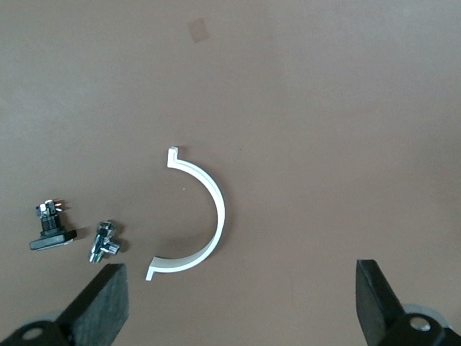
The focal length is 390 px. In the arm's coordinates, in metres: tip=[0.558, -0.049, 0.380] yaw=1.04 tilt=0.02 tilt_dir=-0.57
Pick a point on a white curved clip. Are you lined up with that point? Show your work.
White curved clip: at (163, 265)
Spot straight below the gripper: (261, 138)
Gap right in the image ≈ -0.145 m
Gap up in the image ≈ -0.180 m
Image right, in the arm's axes = (cos(yaw), sin(yaw)) = (cos(1.04), sin(1.04)) = (0.506, 0.862)
Image up, in the arm's axes = (-sin(yaw), cos(yaw)) = (-0.862, 0.506)
Move = gap right * image right + gap up * image up = -0.145 * (0.506, 0.862) + (-0.180) * (-0.862, 0.506) = (0.082, -0.216) m
Target = tip + move = (0.558, -0.049) + (0.082, -0.216) = (0.640, -0.265) m
Length of the move = sqrt(0.082^2 + (-0.216)^2) = 0.231 m
Lined up (within 0.02 m)? 0.231 >= 0.02, so no
